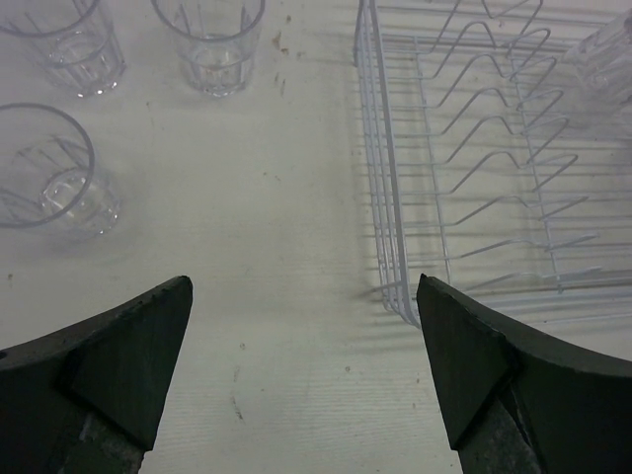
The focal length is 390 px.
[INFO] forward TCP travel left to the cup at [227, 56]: 240 mm
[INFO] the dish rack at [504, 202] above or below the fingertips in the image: Above
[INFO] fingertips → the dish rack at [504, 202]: 317 mm
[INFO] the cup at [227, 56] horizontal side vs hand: Left
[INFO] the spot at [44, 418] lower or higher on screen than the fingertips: Lower
